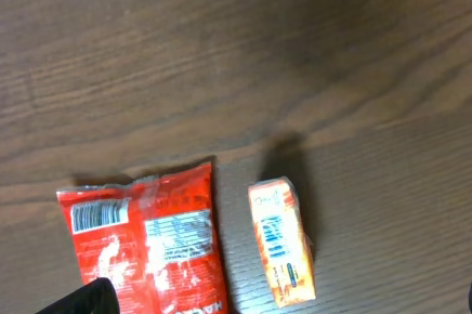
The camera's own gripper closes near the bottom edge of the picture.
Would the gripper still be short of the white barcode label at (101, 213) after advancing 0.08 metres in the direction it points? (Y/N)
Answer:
Y
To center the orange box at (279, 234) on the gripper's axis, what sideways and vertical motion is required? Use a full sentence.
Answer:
It's 0.004 metres left and 0.048 metres down in the gripper's frame.
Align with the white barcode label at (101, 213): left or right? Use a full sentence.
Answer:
Horizontally, the white barcode label at (101, 213) is offset from the gripper to the left.
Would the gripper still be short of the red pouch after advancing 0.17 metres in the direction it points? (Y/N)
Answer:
N
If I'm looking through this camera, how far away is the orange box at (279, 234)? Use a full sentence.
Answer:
The image puts the orange box at a depth of 0.208 metres.
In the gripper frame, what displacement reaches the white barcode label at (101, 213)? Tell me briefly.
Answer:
You'd move 0.124 metres left, 0.051 metres down and 0.130 metres forward.
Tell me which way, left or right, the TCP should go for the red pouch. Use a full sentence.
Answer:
The lateral correction needed for the red pouch is to the left.
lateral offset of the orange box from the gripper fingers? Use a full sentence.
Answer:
Seen from the wrist camera, the orange box is offset from the fingertips by 0.004 metres left.
